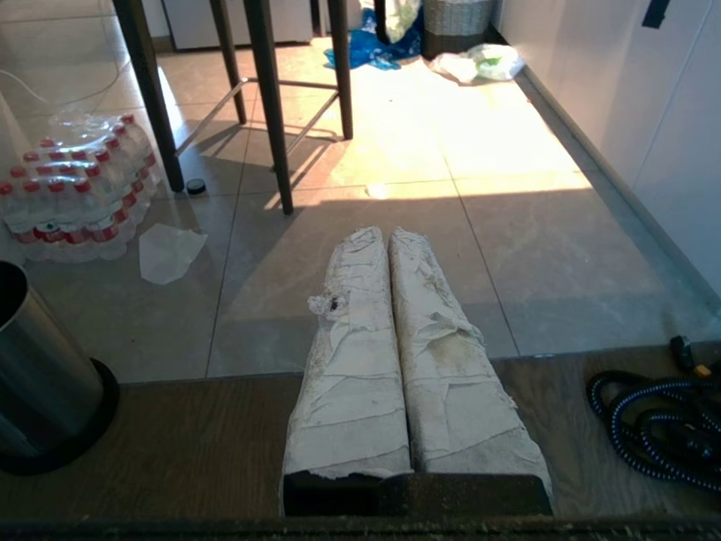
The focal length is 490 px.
farthest of point [501, 208] and point [441, 21]	Point [441, 21]
point [459, 171] distance from point [501, 208]	0.20 m
point [22, 352] range from camera	0.67 m
point [438, 145] ↔ point [22, 352] distance	1.23 m
